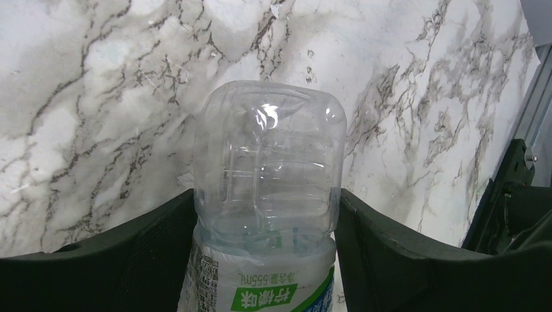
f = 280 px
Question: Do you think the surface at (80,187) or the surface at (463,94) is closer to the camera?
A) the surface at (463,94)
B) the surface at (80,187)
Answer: B

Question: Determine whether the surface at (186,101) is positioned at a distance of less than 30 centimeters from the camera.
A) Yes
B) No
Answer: A

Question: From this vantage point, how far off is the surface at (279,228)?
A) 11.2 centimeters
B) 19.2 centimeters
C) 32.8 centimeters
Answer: A

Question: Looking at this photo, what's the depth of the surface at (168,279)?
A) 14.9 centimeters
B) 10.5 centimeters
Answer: B

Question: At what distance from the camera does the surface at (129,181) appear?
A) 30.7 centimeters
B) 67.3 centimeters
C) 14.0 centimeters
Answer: C

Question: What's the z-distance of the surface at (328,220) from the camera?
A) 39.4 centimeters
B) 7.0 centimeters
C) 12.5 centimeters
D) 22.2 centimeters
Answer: C

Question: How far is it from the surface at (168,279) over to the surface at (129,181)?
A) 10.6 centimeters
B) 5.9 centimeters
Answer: B

